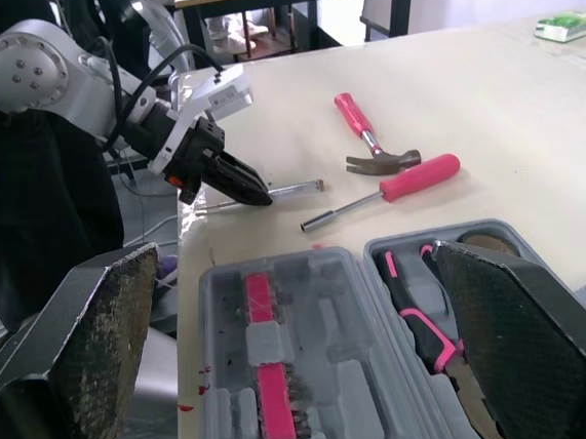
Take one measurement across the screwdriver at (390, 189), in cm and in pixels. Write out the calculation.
Actual size ≈ 16.4 cm
Opposite edges: (301, 228), (459, 160)
Apparent size = √((459 − 301)² + (228 − 160)²) = 172 px
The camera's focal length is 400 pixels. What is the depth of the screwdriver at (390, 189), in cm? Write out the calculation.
Distance from the camera = focal length × actual size / apparent size = 400 × 16.4 / 172 = 38.1 cm
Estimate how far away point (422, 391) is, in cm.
22.2
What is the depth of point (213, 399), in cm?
23.9
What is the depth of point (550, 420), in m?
0.063
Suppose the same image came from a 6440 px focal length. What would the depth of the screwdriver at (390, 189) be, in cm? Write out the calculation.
Distance from the camera = focal length × actual size / apparent size = 6440 × 16.4 / 172 = 614.0 cm
